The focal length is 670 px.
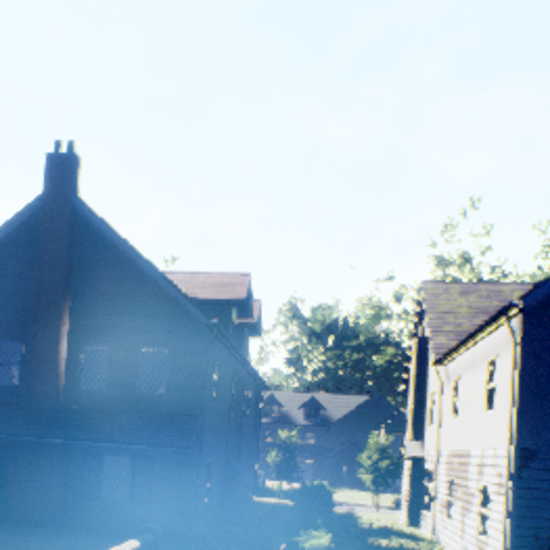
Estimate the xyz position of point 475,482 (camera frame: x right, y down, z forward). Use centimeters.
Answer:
(586, 614, 1965)

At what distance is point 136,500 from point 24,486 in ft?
12.0

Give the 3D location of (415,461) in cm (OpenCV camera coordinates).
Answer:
(614, 828, 2936)

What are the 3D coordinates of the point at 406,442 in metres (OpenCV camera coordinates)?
(5.94, 7.70, 30.40)

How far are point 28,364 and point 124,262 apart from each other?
15.3ft

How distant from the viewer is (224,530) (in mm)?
22962

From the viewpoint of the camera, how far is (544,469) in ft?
53.1

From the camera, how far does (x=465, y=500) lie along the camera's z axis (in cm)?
2070

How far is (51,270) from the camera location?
21417 millimetres

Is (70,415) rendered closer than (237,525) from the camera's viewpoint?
Yes

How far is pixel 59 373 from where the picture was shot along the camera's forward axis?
20693 millimetres

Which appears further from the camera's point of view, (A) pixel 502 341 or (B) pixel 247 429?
(B) pixel 247 429

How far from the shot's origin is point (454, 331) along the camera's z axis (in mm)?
28644

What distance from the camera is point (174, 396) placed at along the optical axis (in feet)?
67.9

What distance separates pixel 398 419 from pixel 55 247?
2321 inches

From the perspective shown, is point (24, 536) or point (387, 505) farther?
point (387, 505)

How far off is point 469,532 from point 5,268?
1706cm

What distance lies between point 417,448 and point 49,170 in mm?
19302

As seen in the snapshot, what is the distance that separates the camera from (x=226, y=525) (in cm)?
2420

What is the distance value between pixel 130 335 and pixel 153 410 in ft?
8.43

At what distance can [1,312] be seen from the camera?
21.8m

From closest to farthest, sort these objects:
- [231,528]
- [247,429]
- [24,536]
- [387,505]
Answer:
[24,536], [231,528], [247,429], [387,505]

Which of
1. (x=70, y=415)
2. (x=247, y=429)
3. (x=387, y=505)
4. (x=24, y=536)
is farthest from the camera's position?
(x=387, y=505)
